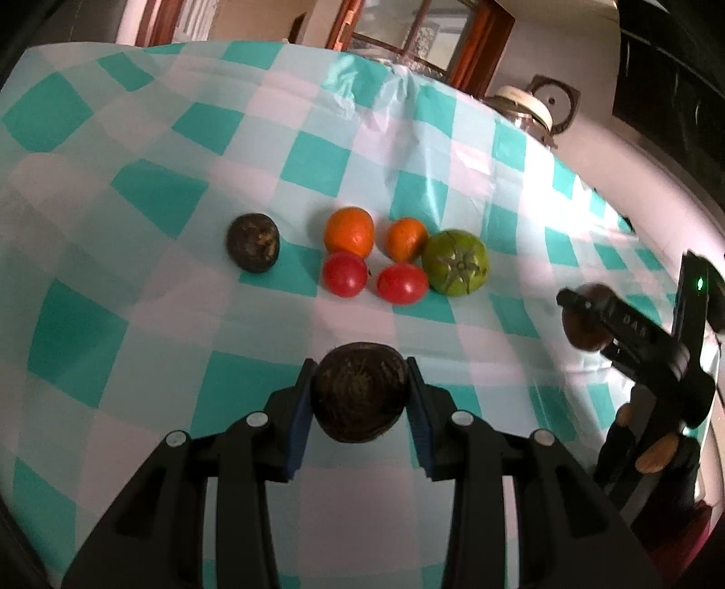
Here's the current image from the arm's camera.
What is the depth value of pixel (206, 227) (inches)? 6.0
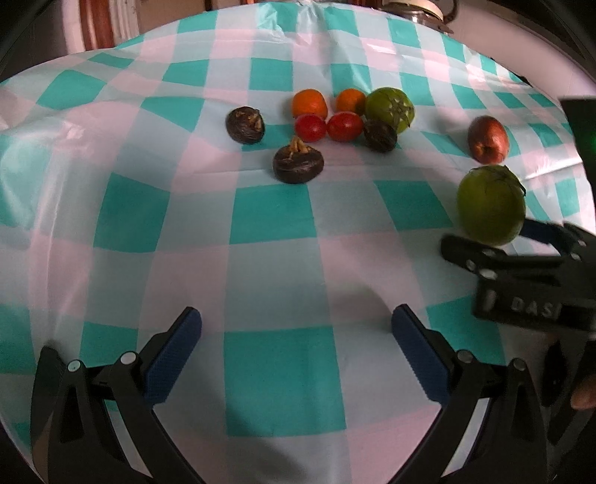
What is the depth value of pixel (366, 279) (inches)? 5.0
